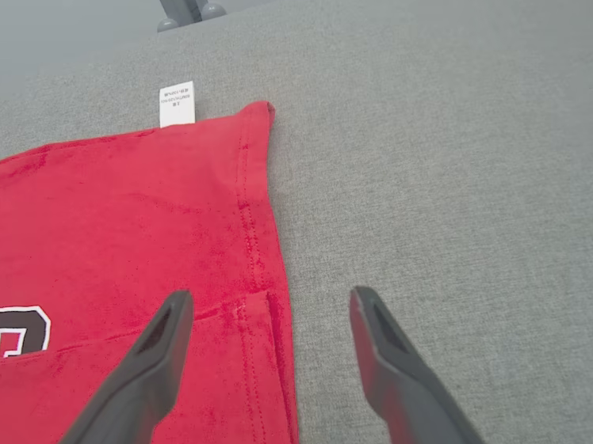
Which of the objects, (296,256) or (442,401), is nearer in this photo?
(442,401)

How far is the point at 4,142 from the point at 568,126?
1.353 feet

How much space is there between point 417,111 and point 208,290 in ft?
0.555

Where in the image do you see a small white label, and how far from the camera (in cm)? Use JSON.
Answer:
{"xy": [177, 104], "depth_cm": 28.5}

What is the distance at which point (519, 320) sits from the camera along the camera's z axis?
0.590 ft

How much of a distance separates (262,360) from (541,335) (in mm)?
123

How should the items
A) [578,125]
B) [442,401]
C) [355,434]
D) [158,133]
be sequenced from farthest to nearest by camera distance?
[158,133] > [578,125] > [355,434] > [442,401]

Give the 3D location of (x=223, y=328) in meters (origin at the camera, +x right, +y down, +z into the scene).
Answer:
(-0.036, 0.054, 0.192)

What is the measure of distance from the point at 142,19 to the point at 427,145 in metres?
0.564

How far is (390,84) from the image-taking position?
27.0cm

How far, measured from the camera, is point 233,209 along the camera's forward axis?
8.82 inches

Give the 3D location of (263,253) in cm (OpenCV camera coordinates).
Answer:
(-1.8, 1.7, 21.0)

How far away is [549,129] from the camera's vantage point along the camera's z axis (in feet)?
0.758

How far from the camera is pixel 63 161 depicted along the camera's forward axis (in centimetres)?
27.4

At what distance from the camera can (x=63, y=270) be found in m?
0.224

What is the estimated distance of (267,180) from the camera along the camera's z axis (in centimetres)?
23.0

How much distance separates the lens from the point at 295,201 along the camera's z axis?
0.231m

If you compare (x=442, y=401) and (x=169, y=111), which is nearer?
(x=442, y=401)
